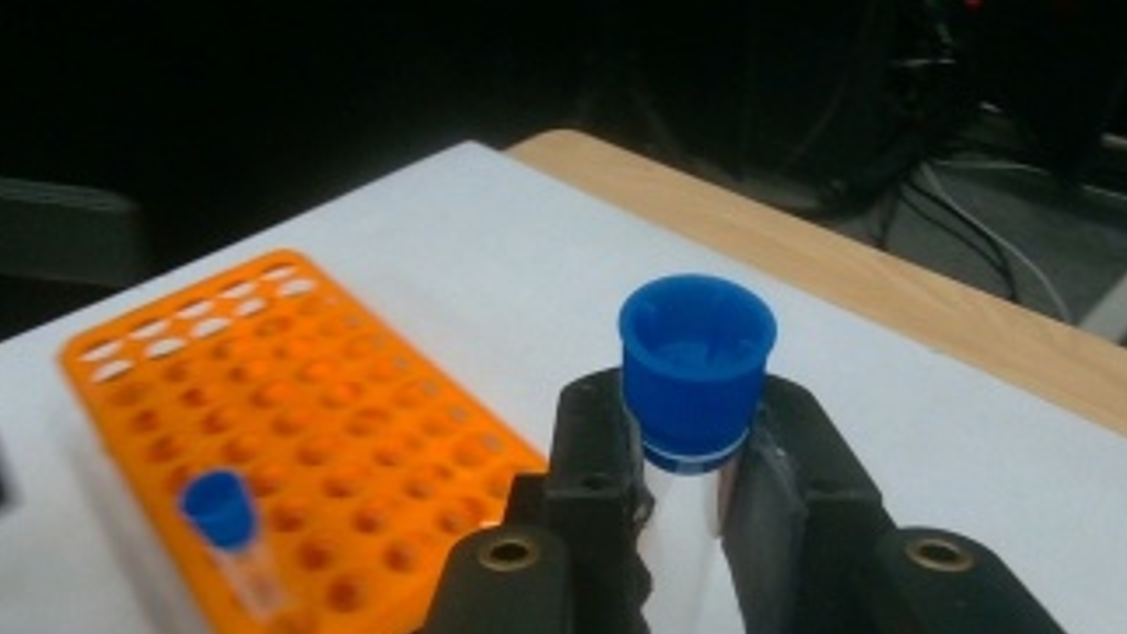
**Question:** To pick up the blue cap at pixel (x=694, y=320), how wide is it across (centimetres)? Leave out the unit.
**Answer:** 1.3

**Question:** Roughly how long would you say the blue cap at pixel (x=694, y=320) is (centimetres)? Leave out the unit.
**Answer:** 1.9

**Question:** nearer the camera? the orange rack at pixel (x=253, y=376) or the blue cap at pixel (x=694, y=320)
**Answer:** blue cap

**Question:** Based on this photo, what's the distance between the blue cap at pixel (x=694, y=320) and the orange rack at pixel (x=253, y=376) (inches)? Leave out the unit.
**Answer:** 12.1

